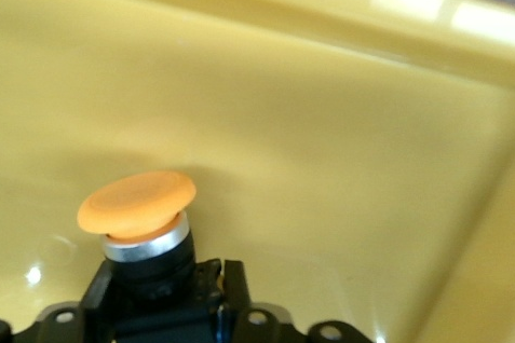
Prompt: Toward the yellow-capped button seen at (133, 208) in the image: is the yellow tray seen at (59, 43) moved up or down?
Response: down

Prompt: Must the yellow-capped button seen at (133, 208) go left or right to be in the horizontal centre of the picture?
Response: right

